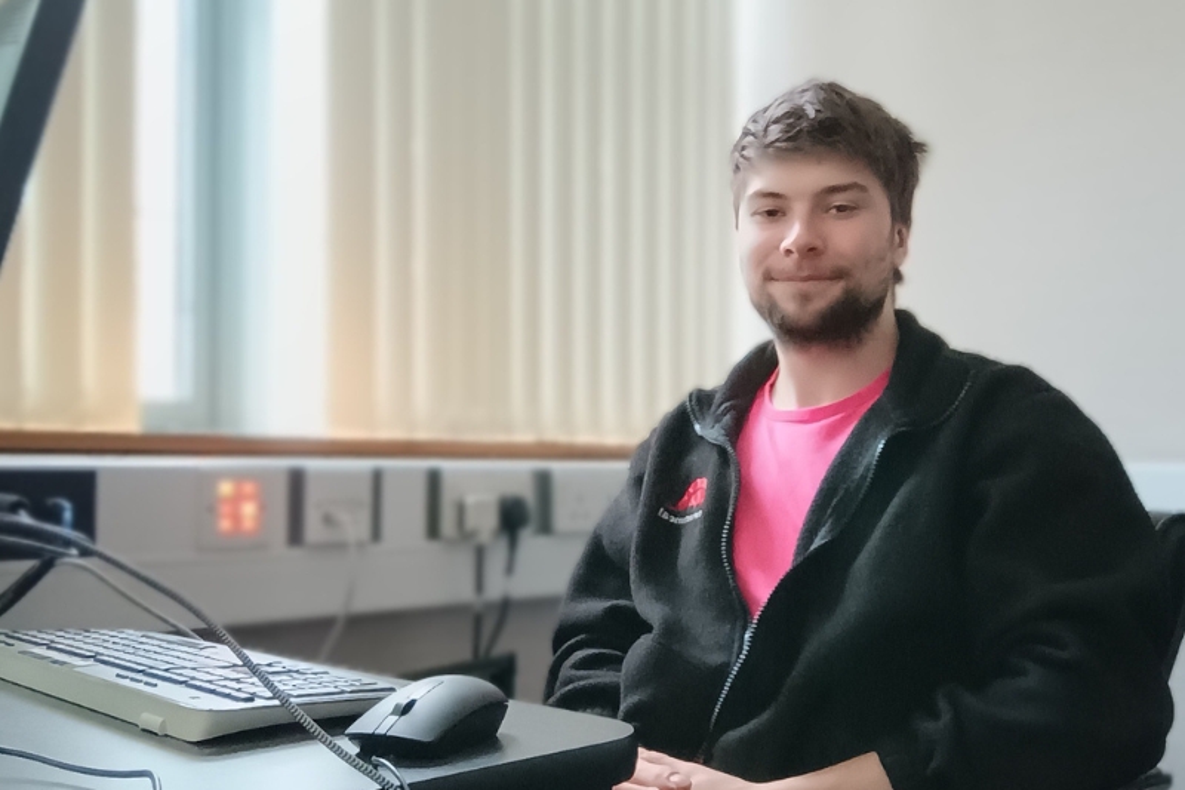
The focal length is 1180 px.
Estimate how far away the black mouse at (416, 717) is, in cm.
62.5
